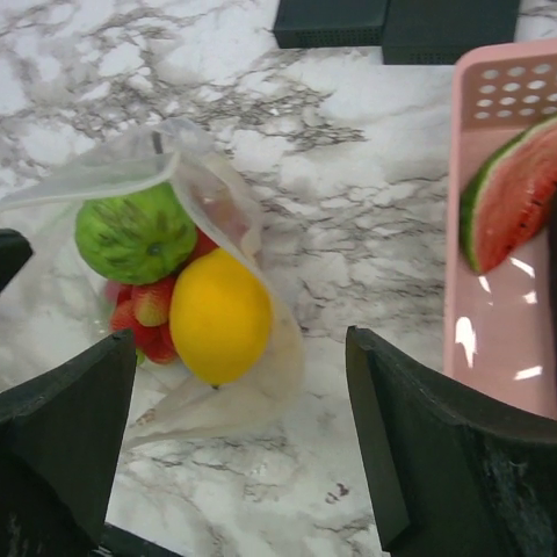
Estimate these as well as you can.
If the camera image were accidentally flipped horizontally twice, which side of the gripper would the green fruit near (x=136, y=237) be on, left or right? Left.
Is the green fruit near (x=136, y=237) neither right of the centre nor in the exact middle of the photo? Yes.
